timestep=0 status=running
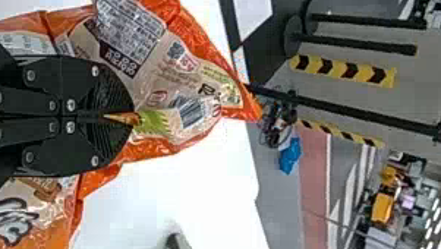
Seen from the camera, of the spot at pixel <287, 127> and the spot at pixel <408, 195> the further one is the spot at pixel <408, 195>.
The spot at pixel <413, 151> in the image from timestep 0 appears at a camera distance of 2.38 metres.
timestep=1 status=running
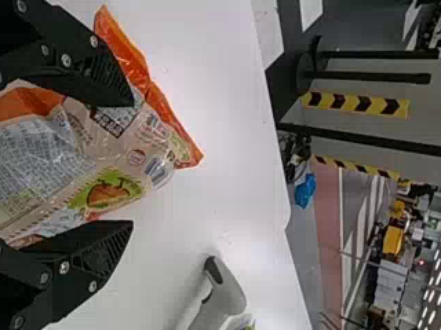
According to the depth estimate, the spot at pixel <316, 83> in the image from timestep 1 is 2.53 metres from the camera.
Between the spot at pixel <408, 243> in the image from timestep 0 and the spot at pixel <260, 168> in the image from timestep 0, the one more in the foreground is the spot at pixel <260, 168> in the image from timestep 0.
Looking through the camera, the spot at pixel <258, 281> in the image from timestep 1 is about 0.70 metres away.
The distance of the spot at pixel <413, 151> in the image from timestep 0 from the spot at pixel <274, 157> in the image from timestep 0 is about 1.11 metres.
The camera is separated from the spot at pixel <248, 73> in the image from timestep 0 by 2.10 metres.
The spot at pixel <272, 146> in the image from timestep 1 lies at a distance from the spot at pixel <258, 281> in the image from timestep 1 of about 0.33 metres.
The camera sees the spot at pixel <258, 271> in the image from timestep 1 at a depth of 0.68 metres.
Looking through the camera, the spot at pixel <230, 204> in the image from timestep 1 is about 0.52 metres away.
